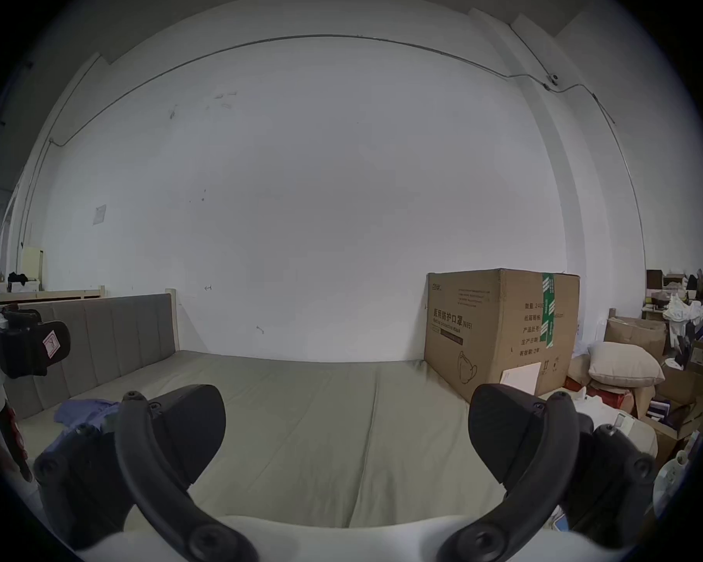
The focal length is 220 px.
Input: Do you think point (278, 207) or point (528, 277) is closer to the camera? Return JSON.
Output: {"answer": "point (528, 277)"}
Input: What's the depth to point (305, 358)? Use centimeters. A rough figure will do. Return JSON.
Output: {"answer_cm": 114}
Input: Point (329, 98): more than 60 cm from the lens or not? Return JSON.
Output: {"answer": true}
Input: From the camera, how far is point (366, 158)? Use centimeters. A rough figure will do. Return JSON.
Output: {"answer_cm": 116}
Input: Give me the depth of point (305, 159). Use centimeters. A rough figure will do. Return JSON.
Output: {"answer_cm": 114}
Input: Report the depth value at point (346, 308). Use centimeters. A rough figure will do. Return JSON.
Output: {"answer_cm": 116}
